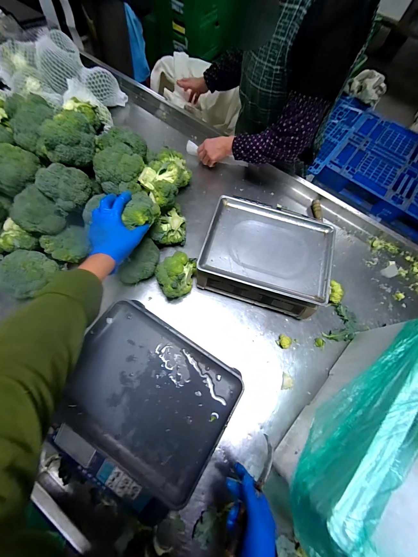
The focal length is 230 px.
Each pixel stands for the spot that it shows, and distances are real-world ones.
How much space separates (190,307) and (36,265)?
41.6cm

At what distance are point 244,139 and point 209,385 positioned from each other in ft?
2.340

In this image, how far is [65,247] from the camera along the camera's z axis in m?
0.600

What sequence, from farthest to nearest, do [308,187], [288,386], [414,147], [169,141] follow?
[414,147]
[169,141]
[308,187]
[288,386]

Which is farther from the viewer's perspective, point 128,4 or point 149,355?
point 128,4

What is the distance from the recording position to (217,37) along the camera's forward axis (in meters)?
1.856

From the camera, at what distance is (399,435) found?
1.090ft

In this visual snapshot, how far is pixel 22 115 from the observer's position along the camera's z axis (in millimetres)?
534

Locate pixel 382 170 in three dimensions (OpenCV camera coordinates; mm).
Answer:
(1408, -879, 1823)

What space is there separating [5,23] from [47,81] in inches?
12.34

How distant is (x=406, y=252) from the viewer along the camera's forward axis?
0.757 metres

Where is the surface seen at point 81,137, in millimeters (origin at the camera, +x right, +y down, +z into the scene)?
(-293, -325, 520)

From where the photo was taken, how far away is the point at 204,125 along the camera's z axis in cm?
98.3

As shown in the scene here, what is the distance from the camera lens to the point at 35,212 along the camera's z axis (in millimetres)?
539

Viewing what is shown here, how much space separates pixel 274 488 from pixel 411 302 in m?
0.650

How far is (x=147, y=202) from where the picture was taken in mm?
519

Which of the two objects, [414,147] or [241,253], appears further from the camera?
[414,147]

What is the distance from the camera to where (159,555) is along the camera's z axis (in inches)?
17.60

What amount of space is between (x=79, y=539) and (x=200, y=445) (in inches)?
11.20

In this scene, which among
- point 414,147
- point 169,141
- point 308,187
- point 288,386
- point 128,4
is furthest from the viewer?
point 414,147

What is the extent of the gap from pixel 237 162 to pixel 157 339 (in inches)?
26.41

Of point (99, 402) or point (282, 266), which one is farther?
point (282, 266)

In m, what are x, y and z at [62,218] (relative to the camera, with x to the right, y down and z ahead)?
(-0.373, -0.152, 0.572)
